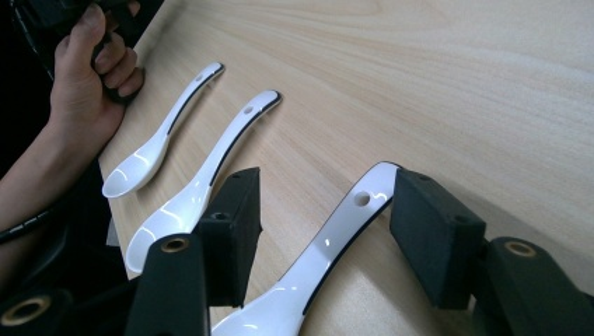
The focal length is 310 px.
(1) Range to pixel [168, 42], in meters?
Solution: approx. 0.332 meters
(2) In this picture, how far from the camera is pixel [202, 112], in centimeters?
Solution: approx. 23.4 centimeters
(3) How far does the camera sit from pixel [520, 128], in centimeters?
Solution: approx. 10.4 centimeters
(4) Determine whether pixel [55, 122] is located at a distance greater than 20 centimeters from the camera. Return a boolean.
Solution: true
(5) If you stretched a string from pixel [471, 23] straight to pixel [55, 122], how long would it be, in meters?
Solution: approx. 0.346 meters
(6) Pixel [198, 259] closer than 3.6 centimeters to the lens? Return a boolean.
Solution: false
